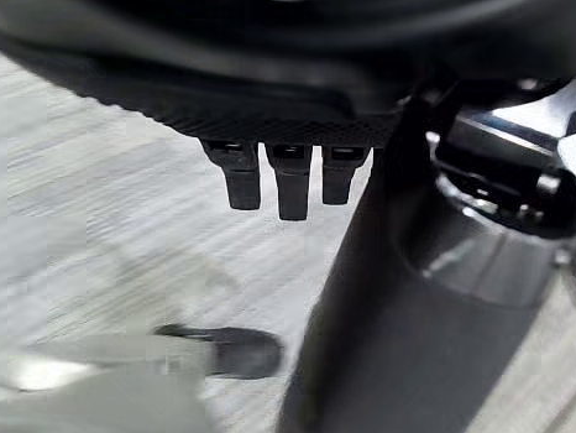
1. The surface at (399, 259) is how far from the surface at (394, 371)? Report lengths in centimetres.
2.3 cm
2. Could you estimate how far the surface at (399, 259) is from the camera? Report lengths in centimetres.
6.2 cm
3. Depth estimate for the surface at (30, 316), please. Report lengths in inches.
22.3 in
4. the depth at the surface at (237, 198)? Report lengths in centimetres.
17.7 cm
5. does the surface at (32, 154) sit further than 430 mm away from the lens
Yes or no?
yes
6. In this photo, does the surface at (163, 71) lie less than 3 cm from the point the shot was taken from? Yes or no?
no
